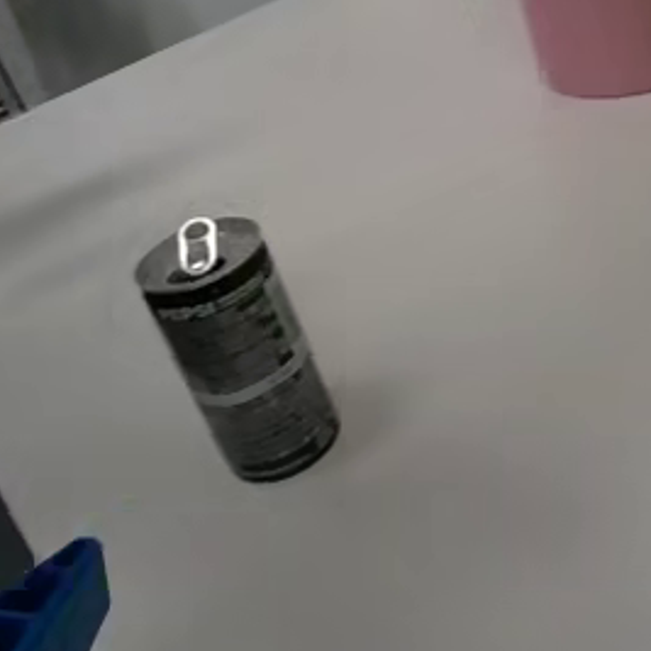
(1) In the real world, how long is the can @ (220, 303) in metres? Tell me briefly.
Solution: That's around 0.112 m.
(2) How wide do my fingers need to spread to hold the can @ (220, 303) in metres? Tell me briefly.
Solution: It measures about 0.049 m.
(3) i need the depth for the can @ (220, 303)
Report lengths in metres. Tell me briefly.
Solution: Roughly 0.361 m from the viewpoint.
